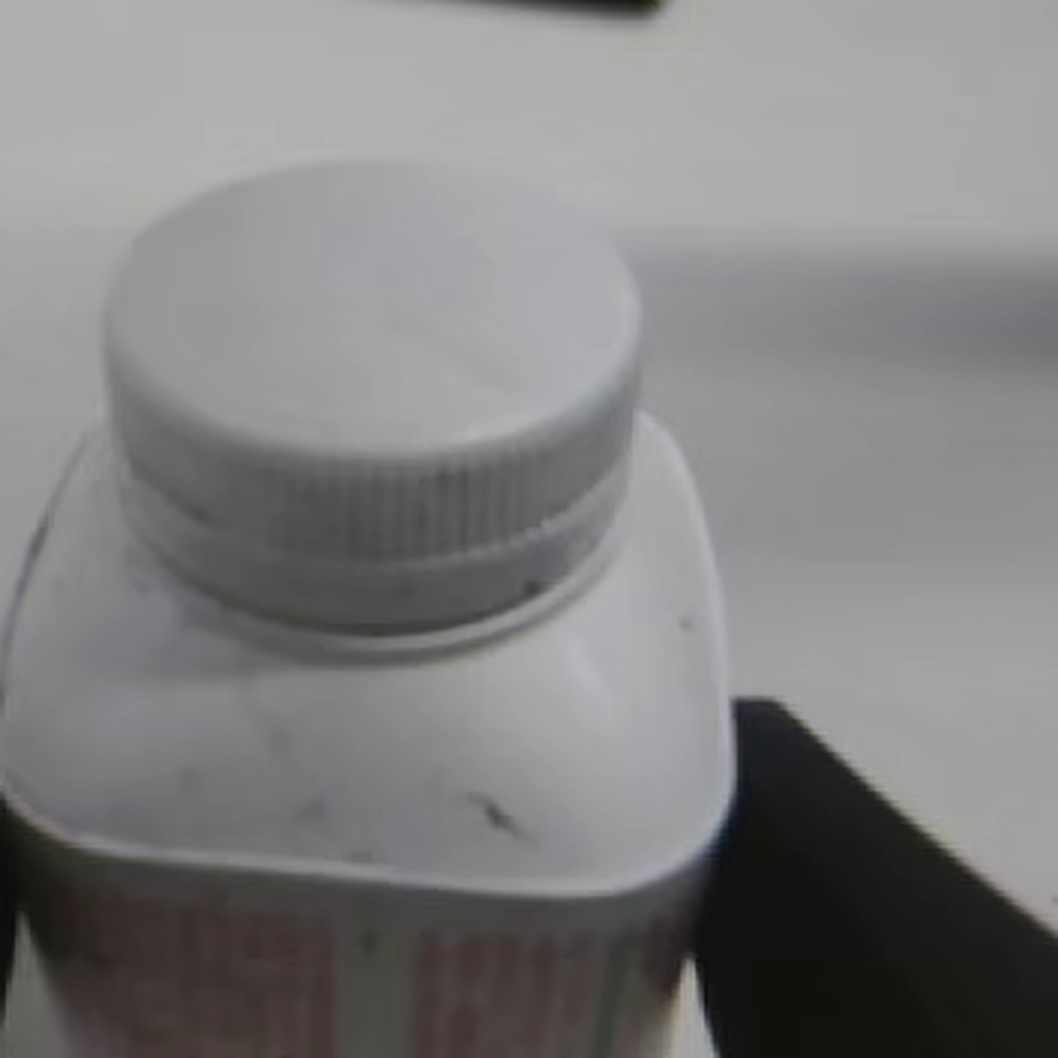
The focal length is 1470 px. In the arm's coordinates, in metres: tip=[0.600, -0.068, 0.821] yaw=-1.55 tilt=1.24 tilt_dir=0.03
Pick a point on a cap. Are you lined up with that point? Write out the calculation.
Cap: at (376, 358)
Spot straight below the gripper: (352, 771)
Gap right in the picture: about 0.002 m
Gap up in the picture: about 0.002 m
Picture right, in the arm's axes = (cos(yaw), sin(yaw)) = (cos(-1.55), sin(-1.55)) = (0.021, -1.000)
Picture up, in the arm's axes = (-sin(yaw), cos(yaw)) = (1.000, 0.021)
Move = gap right * picture right + gap up * picture up = 0.002 * (0.021, -1.000) + 0.002 * (1.000, 0.021) = (0.002, -0.002) m
Goal = tip + move = (0.600, -0.068) + (0.002, -0.002) = (0.602, -0.070) m
Length of the move = sqrt(0.002^2 + (-0.002)^2) = 0.003 m
Lined up (within 0.02 m)? 0.003 < 0.02, so yes
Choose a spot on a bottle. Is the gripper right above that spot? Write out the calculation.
Bottle: at (352, 915)
Spot straight below the gripper: (352, 771)
Gap right in the picture: about 0.000 m
Gap up in the picture: about -0.019 m
Picture right, in the arm's axes = (cos(yaw), sin(yaw)) = (cos(-1.55), sin(-1.55)) = (0.021, -1.000)
Picture up, in the arm's axes = (-sin(yaw), cos(yaw)) = (1.000, 0.021)
Move = gap right * picture right + gap up * picture up = 0.000 * (0.021, -1.000) + (-0.019) * (1.000, 0.021) = (-0.019, 0.000) m
Goal = tip + move = (0.600, -0.068) + (-0.019, 0.000) = (0.581, -0.068) m
Length of the move = sqrt((-0.019)^2 + 0.000^2) = 0.019 m
Lined up (within 0.02 m)? 0.019 < 0.02, so yes
